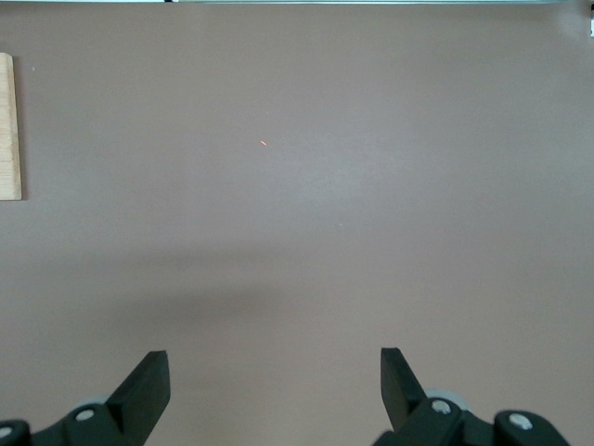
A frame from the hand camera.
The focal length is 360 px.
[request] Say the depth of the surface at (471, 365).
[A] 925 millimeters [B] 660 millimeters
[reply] B
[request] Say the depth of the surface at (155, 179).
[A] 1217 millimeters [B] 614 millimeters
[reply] B
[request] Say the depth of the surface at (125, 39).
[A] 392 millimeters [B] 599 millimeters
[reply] B
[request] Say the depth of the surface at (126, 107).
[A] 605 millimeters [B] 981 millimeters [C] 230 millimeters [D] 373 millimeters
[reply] A
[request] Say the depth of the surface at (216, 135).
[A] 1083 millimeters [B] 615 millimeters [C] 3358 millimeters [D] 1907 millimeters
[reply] B
